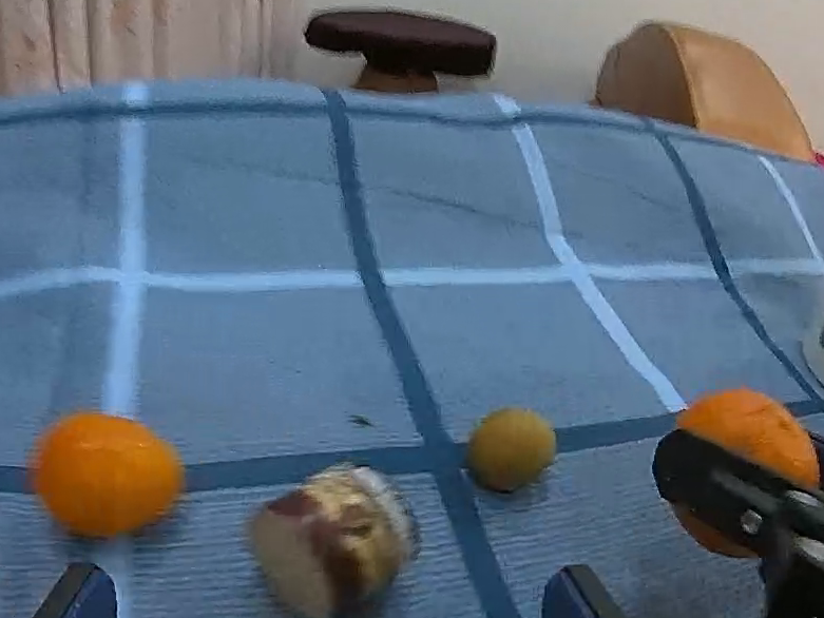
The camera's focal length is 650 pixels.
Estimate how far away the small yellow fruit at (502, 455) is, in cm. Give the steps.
True size ≈ 2.9 cm
Edge pixels: (477, 481), (541, 417)
Size in pixels = √((541 - 477)² + (481 - 417)²) = 91 px
Distance = focal length × true size / size in pixels = 650 × 2.9 / 91 = 20.7 cm
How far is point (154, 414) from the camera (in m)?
0.212
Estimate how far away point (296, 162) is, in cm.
30.5
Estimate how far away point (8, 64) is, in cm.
108.6
